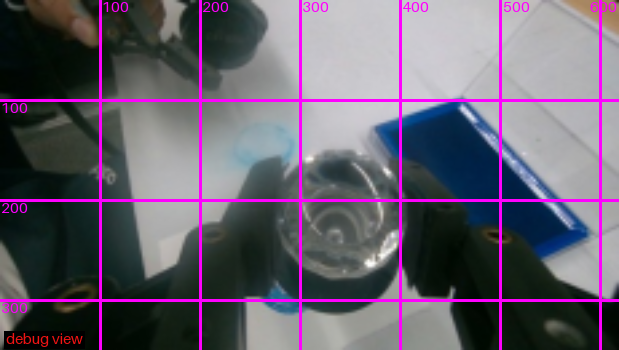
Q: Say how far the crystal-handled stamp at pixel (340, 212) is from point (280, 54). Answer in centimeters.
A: 27 cm
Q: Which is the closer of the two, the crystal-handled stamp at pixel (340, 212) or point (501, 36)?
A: the crystal-handled stamp at pixel (340, 212)
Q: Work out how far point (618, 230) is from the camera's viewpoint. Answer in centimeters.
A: 22 cm
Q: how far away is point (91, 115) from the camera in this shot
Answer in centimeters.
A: 108 cm
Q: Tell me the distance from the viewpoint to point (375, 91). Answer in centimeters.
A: 29 cm
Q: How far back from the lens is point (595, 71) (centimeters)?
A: 30 cm
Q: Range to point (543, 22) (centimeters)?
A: 35 cm
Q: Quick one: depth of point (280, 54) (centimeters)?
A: 32 cm
